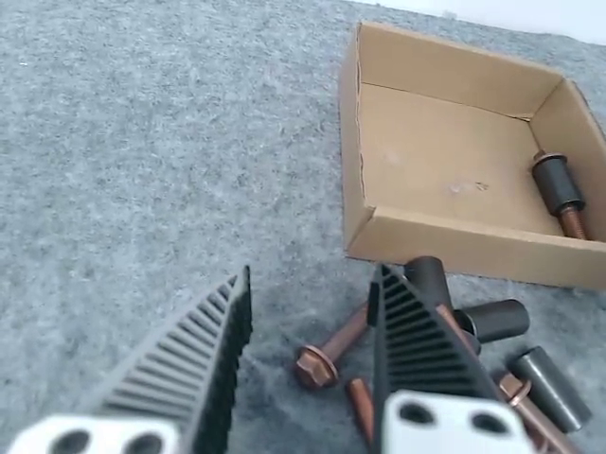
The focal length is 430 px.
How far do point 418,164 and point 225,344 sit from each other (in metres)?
0.198

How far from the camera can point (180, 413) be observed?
0.257 ft

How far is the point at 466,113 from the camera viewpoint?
0.302 metres

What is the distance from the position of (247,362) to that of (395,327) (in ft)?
0.281

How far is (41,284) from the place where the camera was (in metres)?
0.175

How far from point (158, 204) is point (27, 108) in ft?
0.315

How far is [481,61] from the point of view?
0.919 ft

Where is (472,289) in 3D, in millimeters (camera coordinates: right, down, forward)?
(86, 31, 217)

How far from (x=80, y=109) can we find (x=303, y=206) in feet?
0.444

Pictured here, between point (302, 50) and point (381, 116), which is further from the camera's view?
point (302, 50)

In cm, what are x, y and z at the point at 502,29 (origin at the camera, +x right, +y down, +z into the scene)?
(18.8, -18.8, 40.3)

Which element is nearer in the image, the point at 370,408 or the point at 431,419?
the point at 431,419

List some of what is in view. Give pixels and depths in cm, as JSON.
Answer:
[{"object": "cardboard box", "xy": [445, 248], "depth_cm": 19.8}]

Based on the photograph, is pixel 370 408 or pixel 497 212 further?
pixel 497 212

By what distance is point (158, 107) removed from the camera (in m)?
0.251

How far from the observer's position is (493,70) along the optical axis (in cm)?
28.5

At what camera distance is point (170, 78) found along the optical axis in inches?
10.58

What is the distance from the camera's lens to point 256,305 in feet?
0.616
